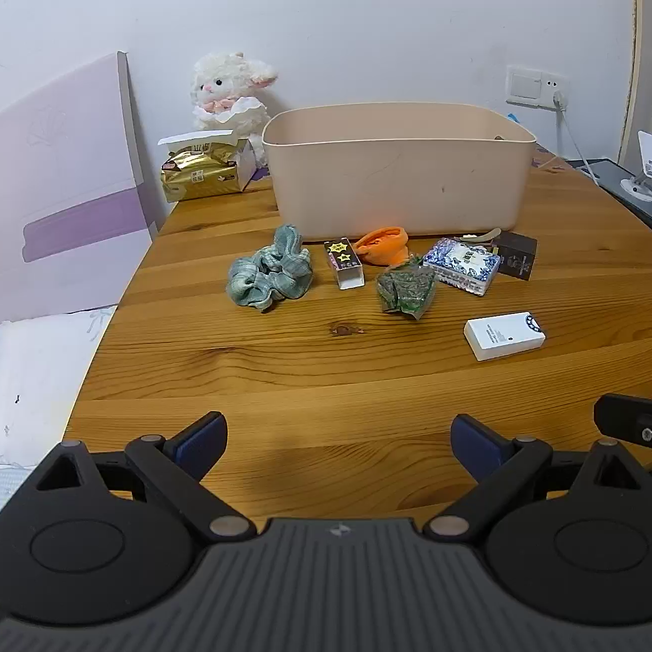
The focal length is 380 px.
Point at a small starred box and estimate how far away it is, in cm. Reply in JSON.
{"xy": [343, 261], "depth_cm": 33.2}
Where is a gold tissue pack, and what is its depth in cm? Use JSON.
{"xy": [204, 172], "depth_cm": 50.6}
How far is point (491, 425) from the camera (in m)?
0.228
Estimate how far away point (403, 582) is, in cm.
4.6
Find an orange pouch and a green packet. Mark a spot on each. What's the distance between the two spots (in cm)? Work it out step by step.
Orange pouch: pixel (383, 245), depth ≈ 34.3 cm
Green packet: pixel (405, 290), depth ≈ 29.2 cm
Gap in the image plane ≈ 4.9 cm
Depth gap = 34.3 - 29.2 = 5.1 cm
Distance = √(gap in the image plane² + depth gap²) = √(4.9² + 5.1²) = 7.1 cm
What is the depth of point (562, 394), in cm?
23.8
